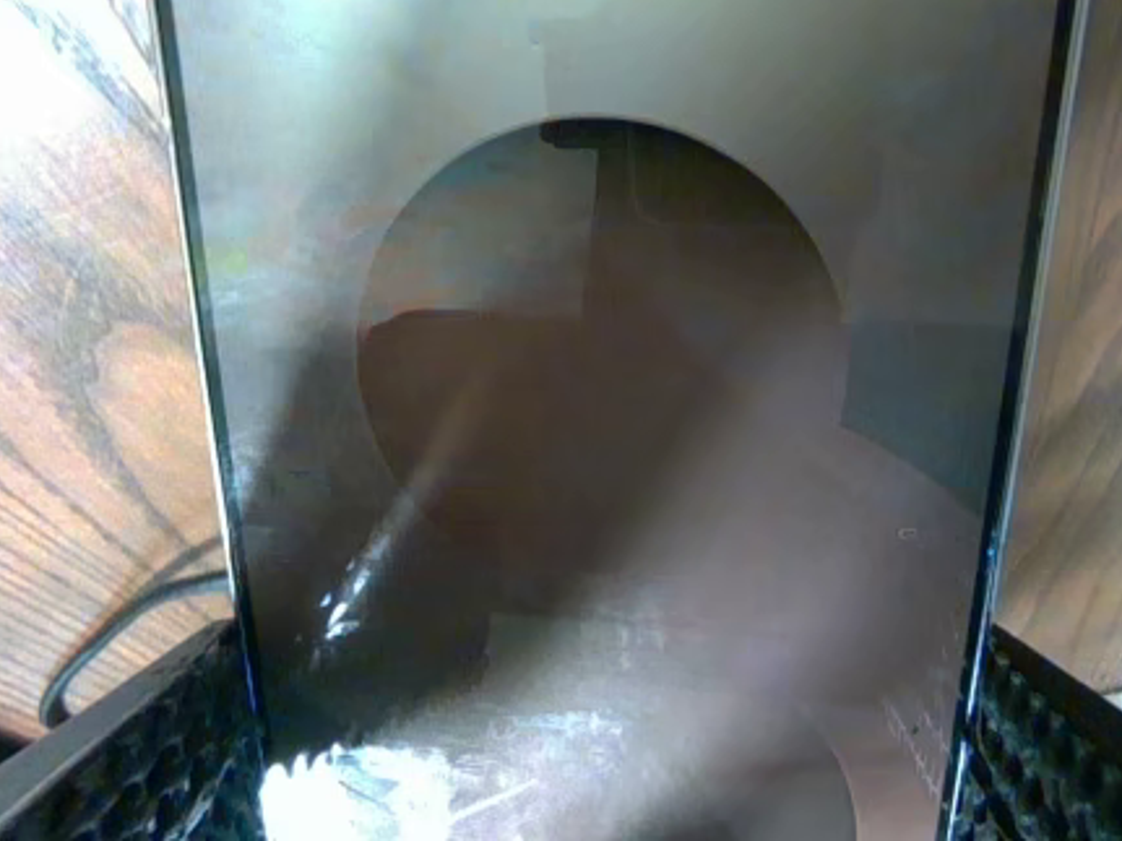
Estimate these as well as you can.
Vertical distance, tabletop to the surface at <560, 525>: 9.4 centimetres
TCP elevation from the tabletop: 10.4 centimetres
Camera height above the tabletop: 14.1 centimetres
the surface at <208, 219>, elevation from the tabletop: 7.0 centimetres
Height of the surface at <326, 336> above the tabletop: 7.8 centimetres
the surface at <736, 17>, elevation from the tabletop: 7.0 centimetres
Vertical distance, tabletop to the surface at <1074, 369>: 0.0 centimetres
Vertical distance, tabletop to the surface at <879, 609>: 10.7 centimetres
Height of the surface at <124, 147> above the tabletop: 0.0 centimetres
